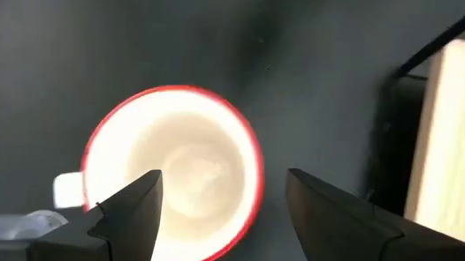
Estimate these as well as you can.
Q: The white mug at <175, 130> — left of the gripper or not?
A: yes
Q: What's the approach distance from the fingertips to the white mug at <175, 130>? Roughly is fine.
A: approx. 5 cm
